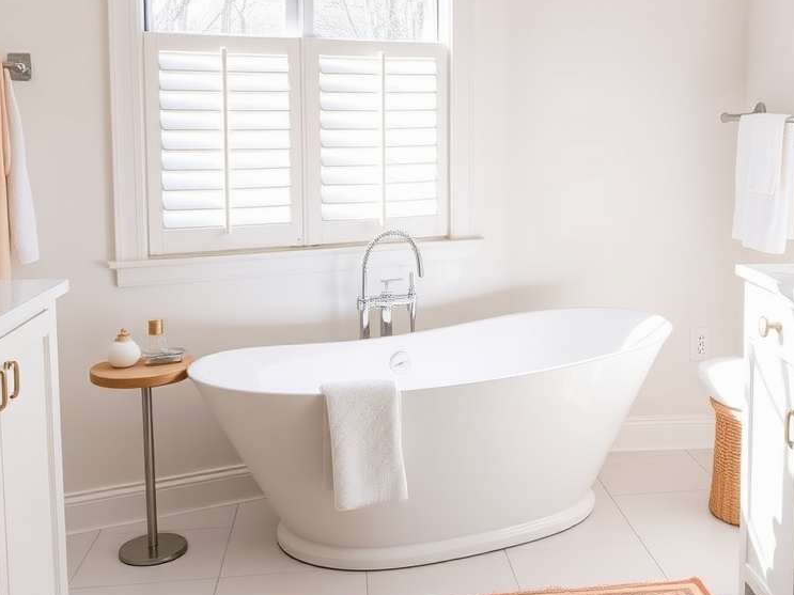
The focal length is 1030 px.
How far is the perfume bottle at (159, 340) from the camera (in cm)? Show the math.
Endpoints: (158, 318), (158, 365)
Actual size ≈ 14.5 cm
Size in the image = 365 - 318 = 47 px
Distance = focal length · actual size / size in the image = 1030 · 14.5 / 47 = 317.8 cm
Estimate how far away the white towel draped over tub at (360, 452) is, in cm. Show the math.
Endpoints: (360, 380), (372, 505)
Actual size ≈ 33.4 cm
Size in the image = √((372 - 360)² + (505 - 380)²) = 126 px
Distance = focal length · actual size / size in the image = 1030 · 33.4 / 126 = 273.0 cm
